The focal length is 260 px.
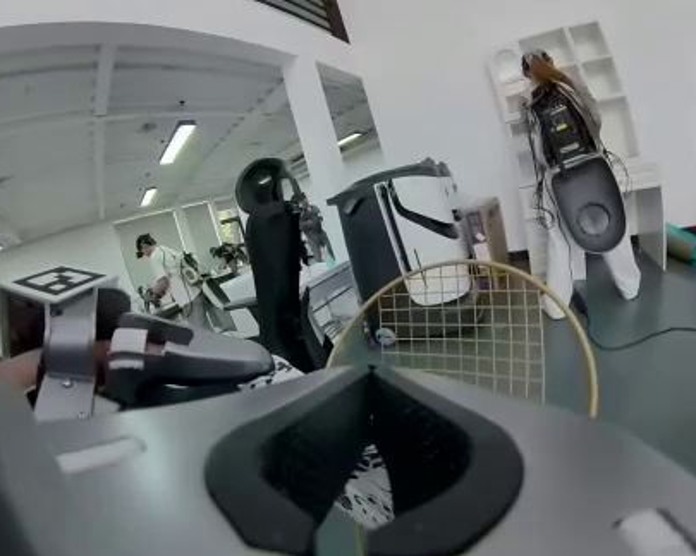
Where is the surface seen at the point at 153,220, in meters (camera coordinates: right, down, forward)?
(-4.611, -1.221, 5.327)

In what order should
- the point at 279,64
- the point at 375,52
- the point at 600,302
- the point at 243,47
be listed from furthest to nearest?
the point at 375,52
the point at 279,64
the point at 243,47
the point at 600,302

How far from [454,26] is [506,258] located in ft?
7.16

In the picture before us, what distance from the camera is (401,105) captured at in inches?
88.27

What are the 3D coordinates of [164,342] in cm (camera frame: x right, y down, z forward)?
(-10.9, 4.1, 14.0)

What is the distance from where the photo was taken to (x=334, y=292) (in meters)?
2.07

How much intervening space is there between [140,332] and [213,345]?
1.81 inches

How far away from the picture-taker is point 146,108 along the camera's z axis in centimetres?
207.7

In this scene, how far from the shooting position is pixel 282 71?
1903 millimetres

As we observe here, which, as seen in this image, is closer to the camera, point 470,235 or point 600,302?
point 600,302

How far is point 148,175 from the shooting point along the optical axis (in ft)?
12.91

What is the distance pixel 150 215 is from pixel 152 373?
22.990 feet

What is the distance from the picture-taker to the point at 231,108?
2.81 m

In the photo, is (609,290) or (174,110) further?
(174,110)

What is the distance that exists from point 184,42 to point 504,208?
9.385ft

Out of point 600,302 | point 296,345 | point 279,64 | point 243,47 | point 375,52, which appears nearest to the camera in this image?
point 296,345

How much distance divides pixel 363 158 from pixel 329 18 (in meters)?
3.07

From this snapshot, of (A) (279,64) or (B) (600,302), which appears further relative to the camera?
(A) (279,64)

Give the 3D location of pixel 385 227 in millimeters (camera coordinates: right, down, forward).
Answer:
(209, -280, 1405)

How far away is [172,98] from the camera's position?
210.0 cm

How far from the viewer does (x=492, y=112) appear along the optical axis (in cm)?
171.3

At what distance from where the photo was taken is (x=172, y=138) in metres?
2.39

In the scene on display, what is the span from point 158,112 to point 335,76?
2.01 m
